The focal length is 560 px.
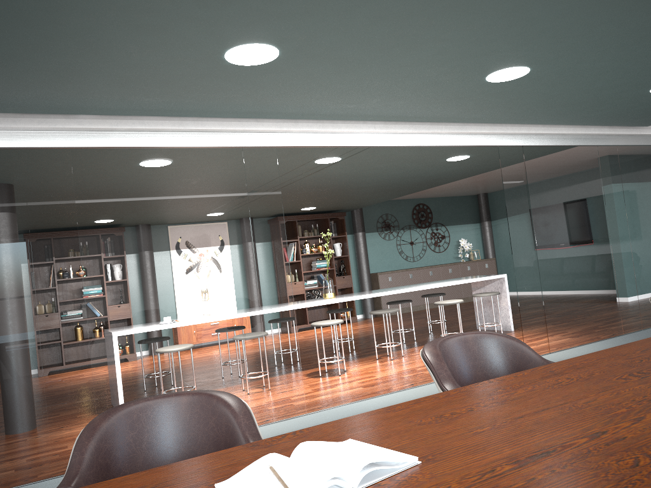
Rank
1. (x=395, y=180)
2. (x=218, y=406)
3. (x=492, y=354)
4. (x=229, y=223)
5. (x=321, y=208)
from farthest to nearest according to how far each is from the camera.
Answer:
(x=321, y=208)
(x=395, y=180)
(x=229, y=223)
(x=492, y=354)
(x=218, y=406)

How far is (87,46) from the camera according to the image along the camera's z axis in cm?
227

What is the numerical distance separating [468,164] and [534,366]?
200 inches

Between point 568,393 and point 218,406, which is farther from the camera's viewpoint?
point 218,406

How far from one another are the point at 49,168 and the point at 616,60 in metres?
3.30

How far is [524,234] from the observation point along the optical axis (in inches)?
188

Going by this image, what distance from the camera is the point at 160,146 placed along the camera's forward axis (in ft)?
11.2

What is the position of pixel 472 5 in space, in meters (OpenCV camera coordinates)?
(0.60, -0.98, 2.31)

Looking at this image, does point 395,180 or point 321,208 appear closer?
point 395,180

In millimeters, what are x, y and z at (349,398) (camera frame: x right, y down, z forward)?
(191, 1205, 4389)

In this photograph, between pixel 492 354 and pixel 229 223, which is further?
pixel 229 223

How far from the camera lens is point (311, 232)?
32.6 feet

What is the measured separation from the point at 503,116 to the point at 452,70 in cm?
142

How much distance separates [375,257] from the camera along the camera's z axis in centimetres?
1098

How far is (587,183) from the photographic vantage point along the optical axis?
17.0 feet

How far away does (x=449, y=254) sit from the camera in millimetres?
11839

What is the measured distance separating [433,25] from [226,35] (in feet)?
2.95

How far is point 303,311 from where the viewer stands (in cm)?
975

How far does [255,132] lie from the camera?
3.70 meters

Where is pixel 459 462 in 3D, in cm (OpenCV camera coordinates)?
(21, 35, 89)

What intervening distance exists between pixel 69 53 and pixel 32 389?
1.77 m

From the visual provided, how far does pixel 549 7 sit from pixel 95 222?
2568 mm

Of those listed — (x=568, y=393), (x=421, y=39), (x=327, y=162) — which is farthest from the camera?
(x=327, y=162)
